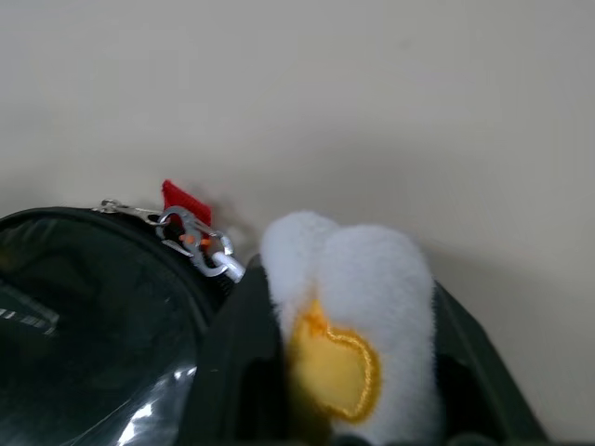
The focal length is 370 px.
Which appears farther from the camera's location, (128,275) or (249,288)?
(128,275)

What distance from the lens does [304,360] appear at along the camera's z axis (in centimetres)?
6.3

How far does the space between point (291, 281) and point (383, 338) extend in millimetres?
20

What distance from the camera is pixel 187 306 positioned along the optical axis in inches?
3.71

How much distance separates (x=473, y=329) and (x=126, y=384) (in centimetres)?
8.3

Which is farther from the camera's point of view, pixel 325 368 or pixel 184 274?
pixel 184 274

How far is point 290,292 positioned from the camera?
69 mm

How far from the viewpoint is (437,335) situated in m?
0.063

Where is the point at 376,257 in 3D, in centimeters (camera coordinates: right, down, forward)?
(1.5, 0.6, 6.7)

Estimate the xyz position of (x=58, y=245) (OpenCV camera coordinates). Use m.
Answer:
(-0.082, 0.008, 0.129)

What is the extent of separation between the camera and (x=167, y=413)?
8.9 cm

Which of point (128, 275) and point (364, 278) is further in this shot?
point (128, 275)

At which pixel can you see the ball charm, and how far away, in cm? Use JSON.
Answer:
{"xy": [349, 315], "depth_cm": 6.3}

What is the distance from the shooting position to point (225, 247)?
0.106 metres

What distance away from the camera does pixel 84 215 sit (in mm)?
110

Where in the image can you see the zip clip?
[200, 243]

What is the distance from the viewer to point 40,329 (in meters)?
0.110

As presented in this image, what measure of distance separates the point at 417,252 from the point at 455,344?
19mm

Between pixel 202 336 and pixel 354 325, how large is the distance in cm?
4.5
